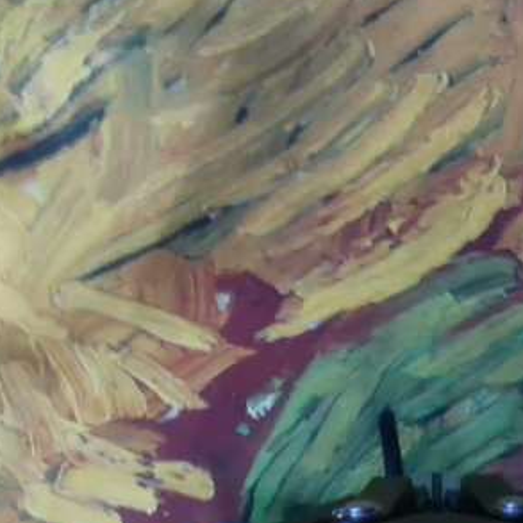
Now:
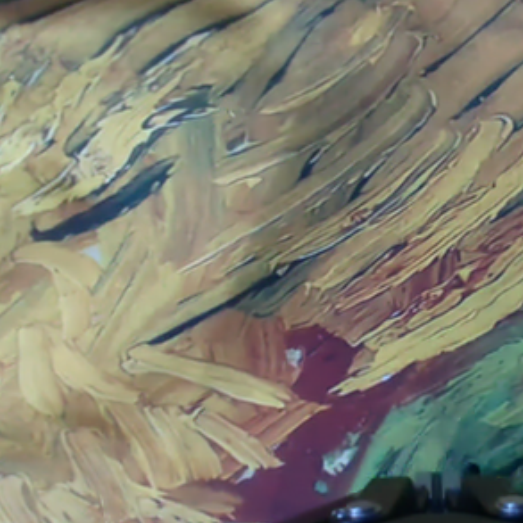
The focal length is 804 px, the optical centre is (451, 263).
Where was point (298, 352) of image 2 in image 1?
[228, 296]
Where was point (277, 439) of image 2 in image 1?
[203, 382]
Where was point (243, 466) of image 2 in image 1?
[168, 406]
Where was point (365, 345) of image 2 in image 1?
[294, 292]
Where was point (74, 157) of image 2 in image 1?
[17, 94]
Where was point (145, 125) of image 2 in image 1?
[86, 63]
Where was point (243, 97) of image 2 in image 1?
[182, 38]
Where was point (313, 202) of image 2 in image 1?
[248, 148]
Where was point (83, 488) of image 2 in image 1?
[11, 421]
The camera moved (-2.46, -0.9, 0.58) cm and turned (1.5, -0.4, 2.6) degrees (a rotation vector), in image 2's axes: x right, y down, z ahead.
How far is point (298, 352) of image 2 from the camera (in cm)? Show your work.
Match in image 1: (228, 296)
Lens distortion: small
Corrected for the turn = (228, 296) rotated by (-1.5, 0.4, -2.6) degrees = (236, 327)
Parallax in x = 236 - 298 = -62 px
Pixels from centre = 236 - 451 = -215 px
Depth = (focal length * move right - pixels from centre * move ahead) / parallax = (804 * (-2.46) - (-215) * 0.58) / (-62) = (-1977.84 - (-124.7)) / (-62) = -1853.14 / (-62) = 29.9 cm
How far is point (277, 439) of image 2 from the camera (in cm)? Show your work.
Match in image 1: (203, 382)
Lens distortion: small
Corrected for the turn = (203, 382) rotated by (-1.5, 0.4, -2.6) degrees = (214, 414)
Parallax in x = 214 - 277 = -63 px
Pixels from centre = 214 - 451 = -237 px
Depth = (focal length * move right - pixels from centre * move ahead) / parallax = (804 * (-2.46) - (-237) * 0.58) / (-63) = (-1977.84 - (-137.46)) / (-63) = -1840.38 / (-63) = 29.2 cm
